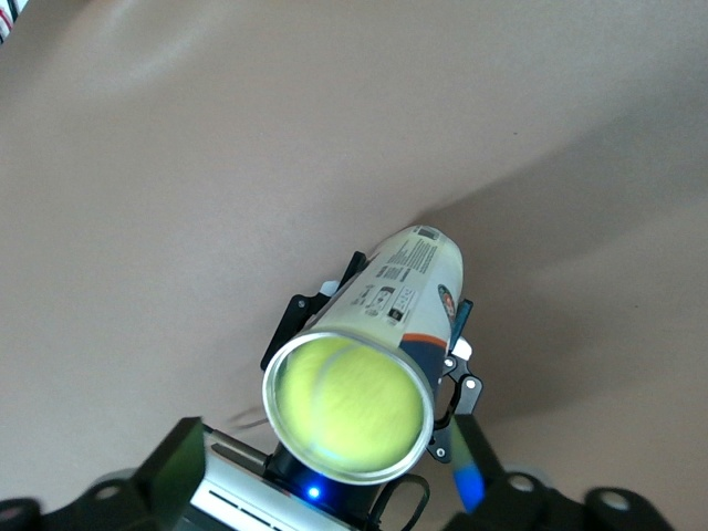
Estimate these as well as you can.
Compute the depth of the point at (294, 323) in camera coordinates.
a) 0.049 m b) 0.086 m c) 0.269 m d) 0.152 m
c)
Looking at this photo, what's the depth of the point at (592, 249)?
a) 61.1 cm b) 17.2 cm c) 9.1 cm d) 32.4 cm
d)
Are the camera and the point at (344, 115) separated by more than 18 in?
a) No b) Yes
a)
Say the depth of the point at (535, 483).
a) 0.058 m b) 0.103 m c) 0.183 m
b)
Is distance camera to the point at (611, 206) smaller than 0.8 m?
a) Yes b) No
a)
